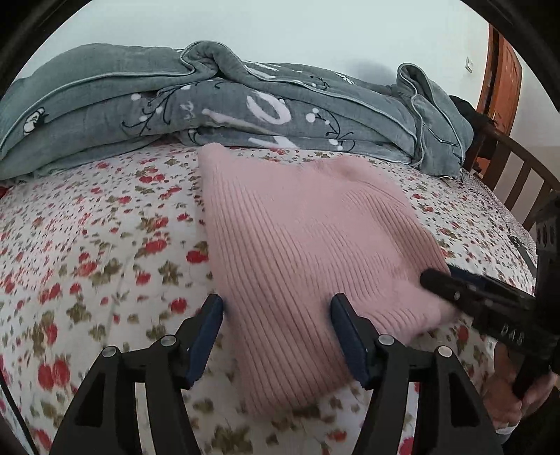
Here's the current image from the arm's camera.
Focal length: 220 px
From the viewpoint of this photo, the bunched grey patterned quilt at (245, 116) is 13.7 inches away.
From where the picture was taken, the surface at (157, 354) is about 2.5 inches away.
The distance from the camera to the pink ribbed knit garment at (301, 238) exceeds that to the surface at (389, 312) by 1.0 inches.
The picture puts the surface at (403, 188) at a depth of 14.6 inches.
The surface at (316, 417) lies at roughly 3.6 inches from the camera.
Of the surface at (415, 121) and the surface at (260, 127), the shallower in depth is the surface at (260, 127).
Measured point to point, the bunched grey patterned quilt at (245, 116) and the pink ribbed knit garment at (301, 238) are 12.7 inches apart.
